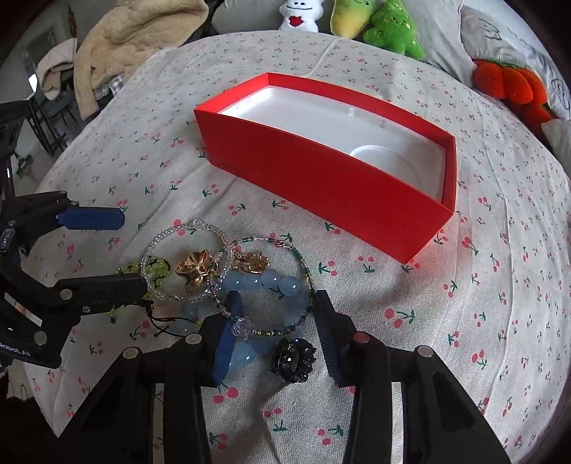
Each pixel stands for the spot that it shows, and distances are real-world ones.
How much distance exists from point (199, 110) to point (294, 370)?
0.176 m

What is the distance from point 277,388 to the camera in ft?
0.311

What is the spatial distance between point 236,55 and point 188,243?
0.410 metres

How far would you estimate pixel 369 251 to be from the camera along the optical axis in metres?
0.133

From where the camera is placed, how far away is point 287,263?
13.2 centimetres

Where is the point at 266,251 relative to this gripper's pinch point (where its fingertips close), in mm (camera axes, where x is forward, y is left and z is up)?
(8, 9, 30)

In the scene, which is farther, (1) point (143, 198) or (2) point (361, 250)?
(1) point (143, 198)

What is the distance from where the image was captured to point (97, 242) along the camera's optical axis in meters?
0.144

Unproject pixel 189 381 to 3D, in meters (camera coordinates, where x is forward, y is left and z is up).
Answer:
(0.055, 0.028, -0.044)

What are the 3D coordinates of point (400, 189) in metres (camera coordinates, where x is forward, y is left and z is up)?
(0.090, -0.057, 0.024)

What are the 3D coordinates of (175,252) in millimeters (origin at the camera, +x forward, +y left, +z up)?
(140, 71, -8)

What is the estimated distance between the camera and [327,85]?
15.0cm

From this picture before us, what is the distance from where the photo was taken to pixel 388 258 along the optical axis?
0.424 ft

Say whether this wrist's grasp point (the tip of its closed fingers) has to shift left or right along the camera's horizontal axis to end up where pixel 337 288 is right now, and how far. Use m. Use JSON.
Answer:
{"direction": "right", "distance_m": 0.033}

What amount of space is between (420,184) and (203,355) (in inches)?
5.81

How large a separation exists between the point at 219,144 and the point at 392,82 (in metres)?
0.281

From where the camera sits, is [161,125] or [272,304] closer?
[272,304]

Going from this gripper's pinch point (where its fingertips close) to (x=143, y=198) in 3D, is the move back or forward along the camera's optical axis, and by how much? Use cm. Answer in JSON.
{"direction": "forward", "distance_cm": 3.2}

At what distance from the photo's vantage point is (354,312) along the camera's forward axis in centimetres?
11.5

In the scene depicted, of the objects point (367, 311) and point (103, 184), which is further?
point (103, 184)

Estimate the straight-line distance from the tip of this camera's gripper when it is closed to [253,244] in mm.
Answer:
40

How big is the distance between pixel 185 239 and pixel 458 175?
0.847 ft

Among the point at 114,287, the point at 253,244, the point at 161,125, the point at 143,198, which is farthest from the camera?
the point at 161,125

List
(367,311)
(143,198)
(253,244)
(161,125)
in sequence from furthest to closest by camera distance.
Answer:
(161,125), (143,198), (253,244), (367,311)

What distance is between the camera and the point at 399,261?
127 millimetres

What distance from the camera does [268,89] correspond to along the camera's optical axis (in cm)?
17.4

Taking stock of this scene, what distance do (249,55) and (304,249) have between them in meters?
0.404
